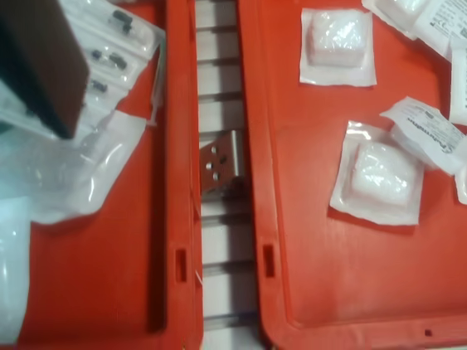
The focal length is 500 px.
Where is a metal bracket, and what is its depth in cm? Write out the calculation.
Location: (222, 163)
Opposite edges: (221, 137), (223, 192)
Span in the image = √((223 − 221)² + (192 − 137)²) = 55 px
Physical span ≈ 4.5 cm
Depth = focal length × physical span / span in the image = 500 × 4.5 / 55 = 40.9 cm
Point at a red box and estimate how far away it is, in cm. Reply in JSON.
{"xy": [332, 268], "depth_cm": 39.7}
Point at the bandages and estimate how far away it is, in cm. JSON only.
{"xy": [337, 38], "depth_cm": 46.3}
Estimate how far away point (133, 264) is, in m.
0.394
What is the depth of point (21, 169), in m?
0.402
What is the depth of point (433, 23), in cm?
46.3
